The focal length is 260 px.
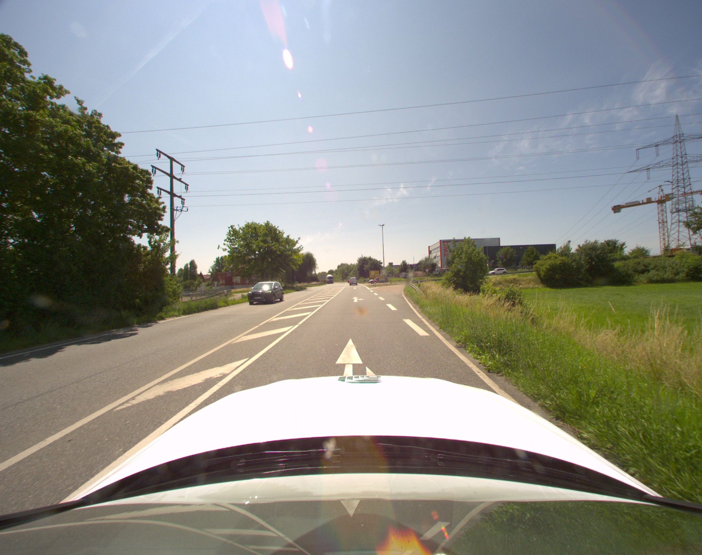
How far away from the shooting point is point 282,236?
47.2 meters

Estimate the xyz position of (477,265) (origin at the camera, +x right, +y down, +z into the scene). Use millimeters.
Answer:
(20485, -1761, 44223)

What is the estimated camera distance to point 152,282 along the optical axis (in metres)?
13.4

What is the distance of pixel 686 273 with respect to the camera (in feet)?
152

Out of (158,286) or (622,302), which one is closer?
(158,286)

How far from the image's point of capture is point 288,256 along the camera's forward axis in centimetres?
4618

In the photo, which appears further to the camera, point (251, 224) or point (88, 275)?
point (251, 224)

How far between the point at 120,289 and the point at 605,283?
68008 millimetres

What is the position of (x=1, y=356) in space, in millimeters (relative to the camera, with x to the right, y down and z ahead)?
(-7559, 1686, 5602)

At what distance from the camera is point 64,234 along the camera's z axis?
9.46 metres

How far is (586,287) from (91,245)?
56.7 meters

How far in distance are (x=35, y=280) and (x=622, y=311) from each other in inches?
1163

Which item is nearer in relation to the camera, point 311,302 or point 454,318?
point 454,318

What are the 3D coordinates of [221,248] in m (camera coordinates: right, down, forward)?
(-22.02, -4.41, 43.15)

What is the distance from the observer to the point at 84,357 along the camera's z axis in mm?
5430

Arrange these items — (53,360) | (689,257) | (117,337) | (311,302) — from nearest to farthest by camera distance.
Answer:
(53,360) < (117,337) < (311,302) < (689,257)

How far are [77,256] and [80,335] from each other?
397 centimetres

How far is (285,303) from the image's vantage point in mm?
17796

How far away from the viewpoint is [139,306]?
1225 centimetres

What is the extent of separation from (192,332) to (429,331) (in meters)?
7.08

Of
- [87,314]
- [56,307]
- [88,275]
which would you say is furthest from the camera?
[88,275]

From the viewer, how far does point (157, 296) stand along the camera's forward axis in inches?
522

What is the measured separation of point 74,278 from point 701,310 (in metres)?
31.9
